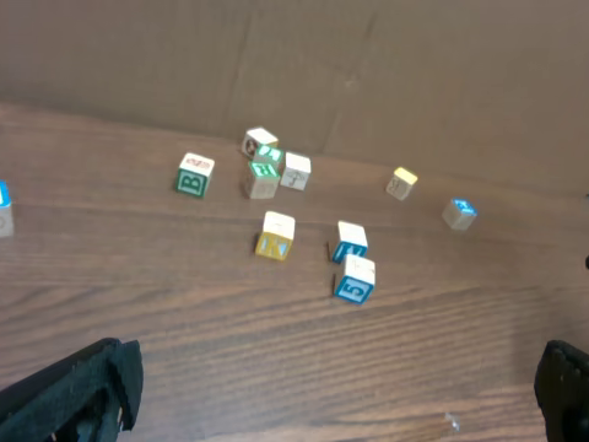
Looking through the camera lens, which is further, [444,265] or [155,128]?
[155,128]

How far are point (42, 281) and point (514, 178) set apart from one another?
741mm

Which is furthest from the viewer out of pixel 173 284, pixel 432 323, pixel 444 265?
pixel 444 265

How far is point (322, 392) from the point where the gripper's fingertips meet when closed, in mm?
218

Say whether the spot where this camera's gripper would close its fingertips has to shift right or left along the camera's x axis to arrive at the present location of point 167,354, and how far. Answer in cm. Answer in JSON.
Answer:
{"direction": "left", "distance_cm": 9.3}

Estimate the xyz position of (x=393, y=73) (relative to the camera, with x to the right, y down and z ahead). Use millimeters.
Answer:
(134, -200, 530)

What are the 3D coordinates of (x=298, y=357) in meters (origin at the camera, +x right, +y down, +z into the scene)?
(0.004, 0.106, 0.309)

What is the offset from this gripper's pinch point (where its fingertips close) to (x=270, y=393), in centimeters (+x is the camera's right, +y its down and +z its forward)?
(-2.3, 8.7, 18.6)

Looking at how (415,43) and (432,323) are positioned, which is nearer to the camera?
(432,323)

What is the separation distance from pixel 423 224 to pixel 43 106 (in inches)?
18.70

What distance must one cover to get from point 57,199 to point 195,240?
0.401ft

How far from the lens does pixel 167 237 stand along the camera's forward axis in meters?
0.366

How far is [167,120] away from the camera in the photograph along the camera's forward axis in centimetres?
51.1

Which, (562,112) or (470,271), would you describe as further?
(562,112)

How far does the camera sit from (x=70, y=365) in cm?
7.9

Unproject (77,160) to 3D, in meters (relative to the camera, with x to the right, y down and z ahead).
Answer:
(-0.214, -0.060, 0.410)

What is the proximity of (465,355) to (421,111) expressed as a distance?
0.365m

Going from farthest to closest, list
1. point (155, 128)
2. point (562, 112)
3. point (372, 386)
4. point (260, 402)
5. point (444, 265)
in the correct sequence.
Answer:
point (562, 112) → point (155, 128) → point (444, 265) → point (372, 386) → point (260, 402)

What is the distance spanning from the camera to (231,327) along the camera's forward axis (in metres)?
0.313

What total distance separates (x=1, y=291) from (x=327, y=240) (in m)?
0.279

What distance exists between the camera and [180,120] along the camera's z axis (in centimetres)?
51.4

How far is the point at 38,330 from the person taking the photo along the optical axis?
0.881ft

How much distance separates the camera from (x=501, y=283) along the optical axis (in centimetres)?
47.0

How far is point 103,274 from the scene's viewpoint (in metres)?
0.316

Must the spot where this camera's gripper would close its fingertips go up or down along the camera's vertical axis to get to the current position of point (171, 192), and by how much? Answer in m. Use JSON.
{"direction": "up", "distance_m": 0.063}

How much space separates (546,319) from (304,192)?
32.3 cm

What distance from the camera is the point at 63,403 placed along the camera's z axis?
0.242ft
